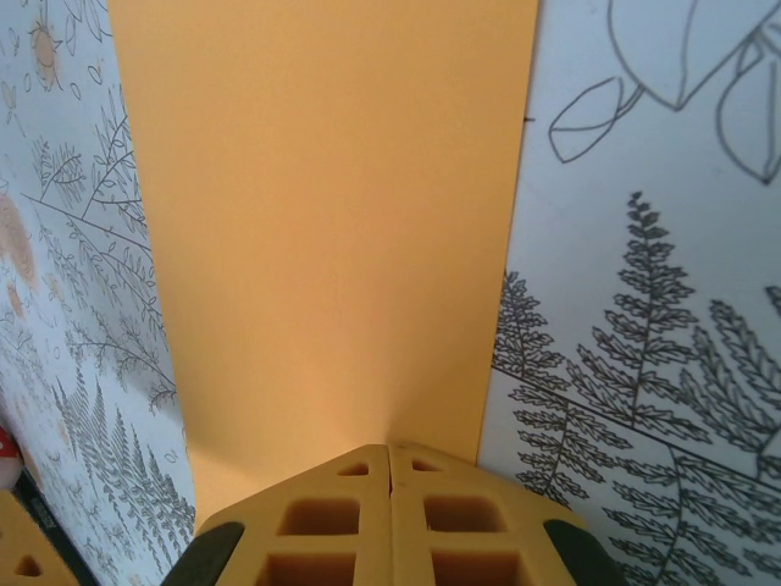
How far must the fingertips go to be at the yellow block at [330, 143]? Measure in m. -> 0.061 m
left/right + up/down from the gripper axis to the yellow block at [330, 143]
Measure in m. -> left: 0.011 m, up: 0.059 m
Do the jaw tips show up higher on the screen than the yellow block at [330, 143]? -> no
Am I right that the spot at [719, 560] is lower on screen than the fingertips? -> yes
